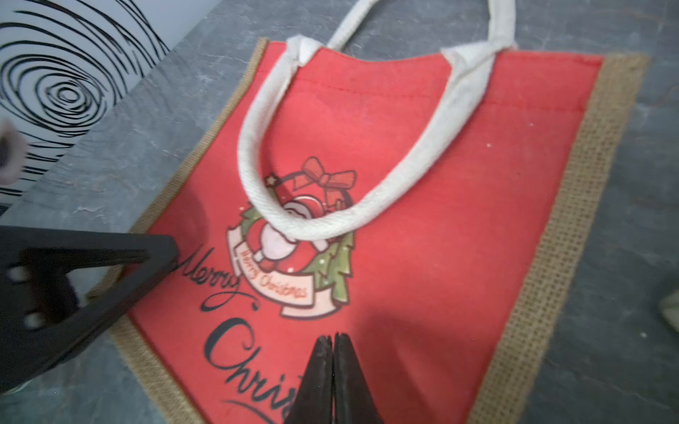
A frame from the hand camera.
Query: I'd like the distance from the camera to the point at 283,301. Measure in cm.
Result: About 14.3 cm.
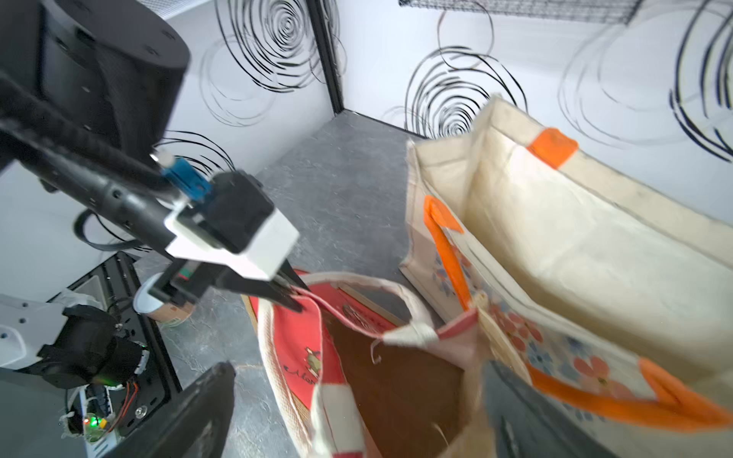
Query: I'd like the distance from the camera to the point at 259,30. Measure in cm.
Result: About 64.2 cm.
